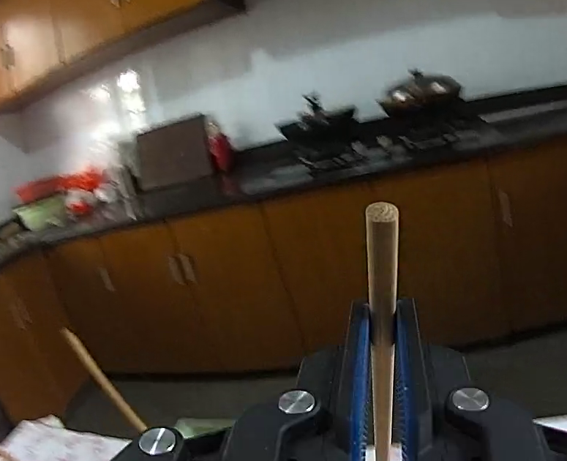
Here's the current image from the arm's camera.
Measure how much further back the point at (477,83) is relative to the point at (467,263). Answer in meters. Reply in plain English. Around 0.30m, I think.
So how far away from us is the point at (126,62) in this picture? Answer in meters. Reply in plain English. Approximately 2.12m.
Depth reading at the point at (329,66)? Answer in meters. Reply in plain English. About 1.84m.
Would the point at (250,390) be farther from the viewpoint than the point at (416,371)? Yes.
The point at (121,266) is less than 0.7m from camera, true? No.
